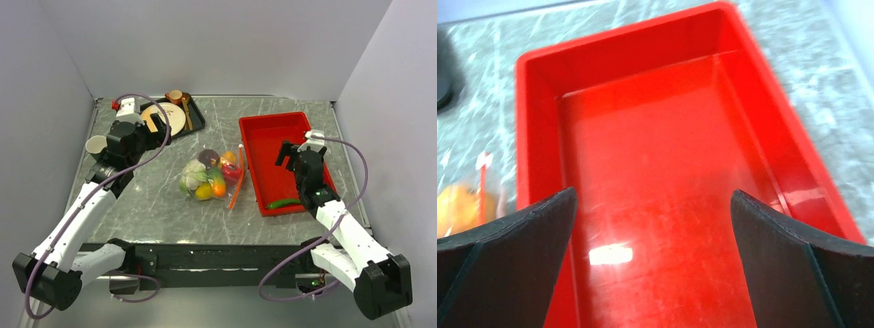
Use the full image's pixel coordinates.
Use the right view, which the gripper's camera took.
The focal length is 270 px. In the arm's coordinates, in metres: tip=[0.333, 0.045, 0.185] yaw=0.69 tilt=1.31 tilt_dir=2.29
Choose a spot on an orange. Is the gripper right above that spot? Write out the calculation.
Orange: pixel (457, 206)
Where the gripper would land: (676, 241)
Gap right in the image ≈ -0.208 m
Gap up in the image ≈ 0.023 m
Image right, in the arm's axes = (cos(yaw), sin(yaw)) = (cos(0.69), sin(0.69)) = (0.771, 0.637)
Image up, in the arm's axes = (-sin(yaw), cos(yaw)) = (-0.637, 0.771)
Move = gap right × image right + gap up × image up = -0.208 × (0.771, 0.637) + 0.023 × (-0.637, 0.771) = (-0.175, -0.115) m
New position = tip + move = (0.333, 0.045) + (-0.175, -0.115) = (0.158, -0.070) m
Length of the move = √((-0.175)² + (-0.115)²) = 0.209 m
Lined up (within 0.02 m)? 0.209 ≥ 0.02, so no
